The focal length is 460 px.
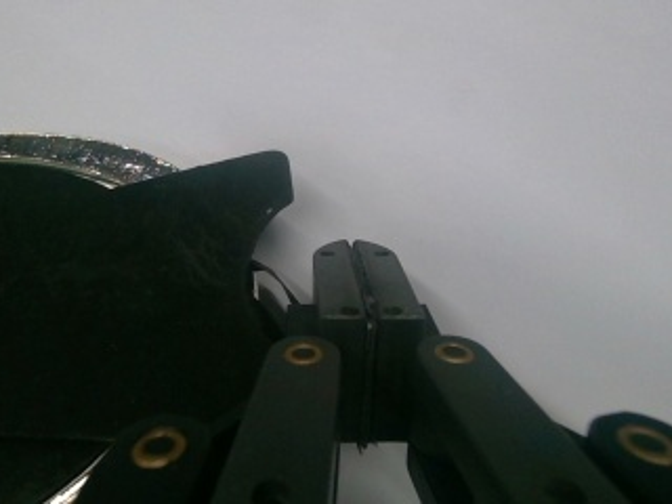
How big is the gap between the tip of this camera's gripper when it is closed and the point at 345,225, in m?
0.019

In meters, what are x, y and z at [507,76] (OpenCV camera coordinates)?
(0.056, -0.058, 0.152)

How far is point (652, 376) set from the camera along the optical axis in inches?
4.31

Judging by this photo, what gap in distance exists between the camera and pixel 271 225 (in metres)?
0.112

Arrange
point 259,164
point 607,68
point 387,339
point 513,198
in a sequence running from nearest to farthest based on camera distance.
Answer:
point 387,339 < point 259,164 < point 513,198 < point 607,68

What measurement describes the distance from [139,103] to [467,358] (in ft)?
0.424

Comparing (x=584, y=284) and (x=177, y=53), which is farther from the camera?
(x=177, y=53)

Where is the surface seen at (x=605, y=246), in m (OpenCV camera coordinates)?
(0.071, -0.001, 0.125)

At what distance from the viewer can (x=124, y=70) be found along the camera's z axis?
0.499 feet

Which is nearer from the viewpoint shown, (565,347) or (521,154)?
(565,347)

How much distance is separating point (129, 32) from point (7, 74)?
1.73 inches

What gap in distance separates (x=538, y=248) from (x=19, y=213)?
0.424 feet

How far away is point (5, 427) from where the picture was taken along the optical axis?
0.260 feet

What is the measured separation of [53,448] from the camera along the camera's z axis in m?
0.078

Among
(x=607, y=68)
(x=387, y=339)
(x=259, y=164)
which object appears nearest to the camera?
(x=387, y=339)

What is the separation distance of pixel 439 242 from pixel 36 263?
97 millimetres

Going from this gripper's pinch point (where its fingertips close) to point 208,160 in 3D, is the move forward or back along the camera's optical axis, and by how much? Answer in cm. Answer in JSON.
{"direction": "forward", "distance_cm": 2.2}

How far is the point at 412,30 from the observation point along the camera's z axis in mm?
162

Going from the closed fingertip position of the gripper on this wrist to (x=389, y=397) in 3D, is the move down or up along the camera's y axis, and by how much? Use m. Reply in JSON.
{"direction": "down", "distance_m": 0.018}

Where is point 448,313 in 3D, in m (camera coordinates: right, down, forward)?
(0.028, 0.015, 0.115)

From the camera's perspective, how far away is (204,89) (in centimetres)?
14.8

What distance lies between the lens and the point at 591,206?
130 mm

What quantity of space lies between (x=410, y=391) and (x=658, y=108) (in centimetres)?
13.3

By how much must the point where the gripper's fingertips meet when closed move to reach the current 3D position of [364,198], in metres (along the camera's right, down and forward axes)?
(0.006, -0.022, 0.017)

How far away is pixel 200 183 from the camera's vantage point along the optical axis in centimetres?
10.4

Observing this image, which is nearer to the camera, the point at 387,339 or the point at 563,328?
the point at 387,339

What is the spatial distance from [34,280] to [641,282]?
0.144 m
